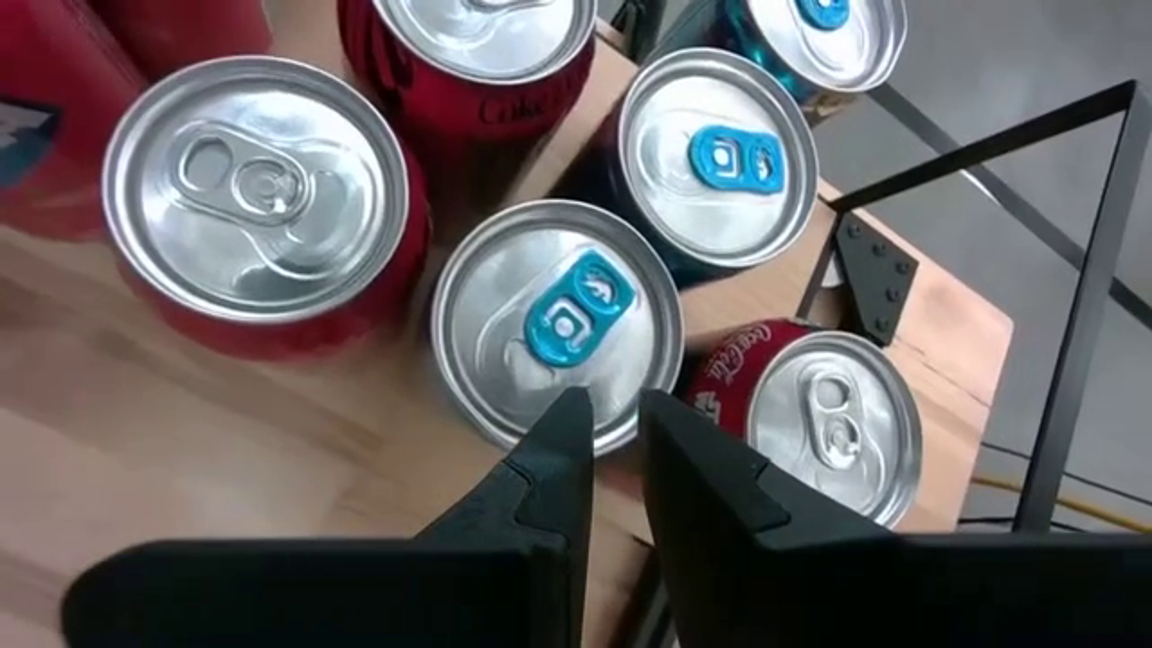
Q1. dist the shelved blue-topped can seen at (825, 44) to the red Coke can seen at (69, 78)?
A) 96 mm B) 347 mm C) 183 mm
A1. C) 183 mm

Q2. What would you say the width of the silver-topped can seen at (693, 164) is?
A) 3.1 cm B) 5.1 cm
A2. B) 5.1 cm

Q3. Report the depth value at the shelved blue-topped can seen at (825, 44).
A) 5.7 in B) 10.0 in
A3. A) 5.7 in

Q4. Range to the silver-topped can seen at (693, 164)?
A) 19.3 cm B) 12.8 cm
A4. B) 12.8 cm

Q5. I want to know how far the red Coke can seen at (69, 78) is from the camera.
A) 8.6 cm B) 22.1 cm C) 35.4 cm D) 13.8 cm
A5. D) 13.8 cm

